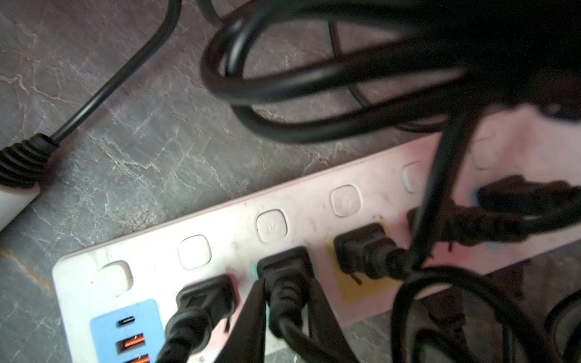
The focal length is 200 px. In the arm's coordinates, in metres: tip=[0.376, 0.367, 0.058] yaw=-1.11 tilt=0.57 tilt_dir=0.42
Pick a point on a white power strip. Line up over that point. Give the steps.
White power strip: pixel (283, 220)
Where the gripper would land: (288, 294)
Gap right in the picture ≈ -0.002 m
Gap up in the picture ≈ 0.031 m
Picture right, in the arm's axes = (cos(yaw), sin(yaw)) = (cos(-1.11), sin(-1.11)) = (0.445, -0.896)
Picture up, in the arm's axes = (-sin(yaw), cos(yaw)) = (0.896, 0.445)
Move = gap right × picture right + gap up × picture up = -0.002 × (0.445, -0.896) + 0.031 × (0.896, 0.445) = (0.027, 0.016) m
Goal = tip + move = (0.376, 0.367) + (0.027, 0.016) = (0.403, 0.383) m
Length of the move = √(0.027² + 0.016²) = 0.031 m
Lined up to begin with (within 0.02 m)? 0.031 ≥ 0.02, so no
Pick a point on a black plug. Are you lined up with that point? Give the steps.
Black plug: pixel (285, 267)
Where the gripper would land: (288, 294)
Gap right in the picture ≈ -0.001 m
Gap up in the picture ≈ 0.012 m
Picture right, in the arm's axes = (cos(yaw), sin(yaw)) = (cos(-1.11), sin(-1.11)) = (0.445, -0.896)
Picture up, in the arm's axes = (-sin(yaw), cos(yaw)) = (0.896, 0.445)
Move = gap right × picture right + gap up × picture up = -0.001 × (0.445, -0.896) + 0.012 × (0.896, 0.445) = (0.010, 0.006) m
Goal = tip + move = (0.376, 0.367) + (0.010, 0.006) = (0.386, 0.373) m
Length of the move = √(0.010² + 0.006²) = 0.012 m
Lined up (within 0.02 m)? 0.012 < 0.02, so yes
